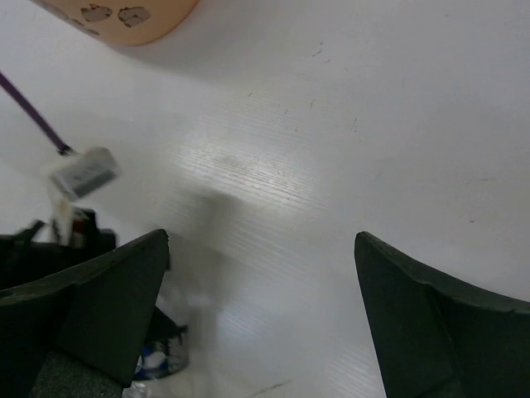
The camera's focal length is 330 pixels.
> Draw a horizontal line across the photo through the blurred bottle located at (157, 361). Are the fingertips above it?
Yes
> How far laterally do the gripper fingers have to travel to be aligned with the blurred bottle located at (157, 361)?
Left: 9.7 centimetres
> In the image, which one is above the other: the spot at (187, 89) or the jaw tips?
The spot at (187, 89)
